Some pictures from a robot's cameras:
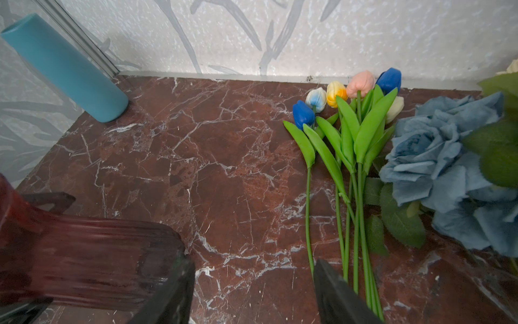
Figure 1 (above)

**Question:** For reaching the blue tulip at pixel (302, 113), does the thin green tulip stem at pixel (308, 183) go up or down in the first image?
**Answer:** up

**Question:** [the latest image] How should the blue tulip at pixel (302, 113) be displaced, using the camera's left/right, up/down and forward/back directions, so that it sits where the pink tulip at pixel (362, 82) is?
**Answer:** right: 8.4 centimetres; up: 3.7 centimetres; back: 2.3 centimetres

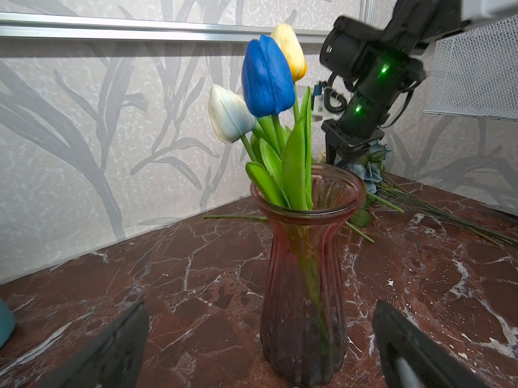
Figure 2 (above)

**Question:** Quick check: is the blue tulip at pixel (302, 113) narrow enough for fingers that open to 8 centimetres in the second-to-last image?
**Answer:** yes

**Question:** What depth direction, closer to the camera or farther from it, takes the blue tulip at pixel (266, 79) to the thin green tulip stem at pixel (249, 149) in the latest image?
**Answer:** farther

